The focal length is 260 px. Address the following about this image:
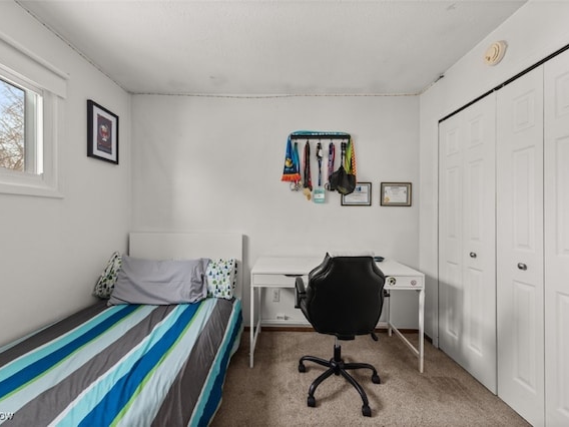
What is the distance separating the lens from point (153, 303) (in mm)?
2109

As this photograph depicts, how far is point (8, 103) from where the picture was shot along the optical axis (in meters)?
1.58

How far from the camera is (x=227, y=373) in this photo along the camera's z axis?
2032 mm

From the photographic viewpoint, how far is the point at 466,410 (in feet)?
5.57

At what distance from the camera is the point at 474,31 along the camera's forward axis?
6.01 feet

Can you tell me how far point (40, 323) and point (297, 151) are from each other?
2502 mm

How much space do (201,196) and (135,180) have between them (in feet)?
2.42

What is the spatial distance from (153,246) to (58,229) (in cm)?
91

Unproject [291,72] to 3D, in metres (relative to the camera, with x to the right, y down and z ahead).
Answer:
(0.05, -1.27, 2.31)

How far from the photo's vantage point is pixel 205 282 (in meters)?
2.31

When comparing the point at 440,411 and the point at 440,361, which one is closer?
the point at 440,411

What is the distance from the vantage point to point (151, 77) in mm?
2396

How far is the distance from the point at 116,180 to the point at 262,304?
195cm

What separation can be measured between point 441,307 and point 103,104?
143 inches

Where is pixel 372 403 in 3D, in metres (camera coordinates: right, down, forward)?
(0.59, 1.28, 1.74)

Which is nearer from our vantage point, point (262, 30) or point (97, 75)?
point (262, 30)

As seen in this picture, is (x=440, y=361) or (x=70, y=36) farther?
(x=440, y=361)

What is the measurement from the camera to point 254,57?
2.08 m

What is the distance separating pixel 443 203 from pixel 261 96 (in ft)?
6.90

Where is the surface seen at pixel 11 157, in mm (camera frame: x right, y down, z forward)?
(-1744, -354, 1585)

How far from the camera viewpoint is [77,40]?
1.86 meters
